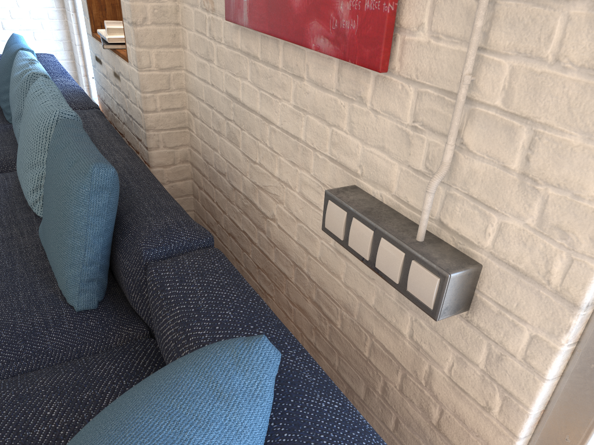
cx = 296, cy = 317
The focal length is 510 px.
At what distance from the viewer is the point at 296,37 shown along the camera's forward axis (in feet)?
3.81

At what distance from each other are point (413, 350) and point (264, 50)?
903mm

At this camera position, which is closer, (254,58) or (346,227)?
(346,227)

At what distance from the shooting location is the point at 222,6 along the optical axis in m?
1.53

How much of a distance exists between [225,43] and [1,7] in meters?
3.23

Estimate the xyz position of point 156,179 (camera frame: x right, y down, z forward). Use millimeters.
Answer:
(-478, -467, 1719)

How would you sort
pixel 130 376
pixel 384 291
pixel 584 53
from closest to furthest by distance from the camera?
pixel 584 53, pixel 384 291, pixel 130 376

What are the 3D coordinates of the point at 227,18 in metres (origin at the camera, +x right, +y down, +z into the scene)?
(-0.20, -0.85, 1.44)

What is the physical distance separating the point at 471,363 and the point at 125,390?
2.58 ft

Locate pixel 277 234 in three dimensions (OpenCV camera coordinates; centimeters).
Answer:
(-6, -26, 159)

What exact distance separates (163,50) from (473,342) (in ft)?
5.33

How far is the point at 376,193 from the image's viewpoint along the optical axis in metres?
1.10

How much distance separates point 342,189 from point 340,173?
9 cm

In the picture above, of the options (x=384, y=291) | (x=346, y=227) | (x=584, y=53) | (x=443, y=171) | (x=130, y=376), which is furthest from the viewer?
(x=130, y=376)

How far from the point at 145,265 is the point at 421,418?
80cm

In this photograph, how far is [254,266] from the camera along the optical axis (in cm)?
183

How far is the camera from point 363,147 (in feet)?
3.62

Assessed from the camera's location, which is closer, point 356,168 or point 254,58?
point 356,168

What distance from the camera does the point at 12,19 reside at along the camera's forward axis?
3788 millimetres

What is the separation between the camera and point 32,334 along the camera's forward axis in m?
1.36

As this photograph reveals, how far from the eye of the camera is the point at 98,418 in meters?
0.85

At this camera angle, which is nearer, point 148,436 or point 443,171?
point 148,436

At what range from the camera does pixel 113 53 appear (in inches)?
84.5
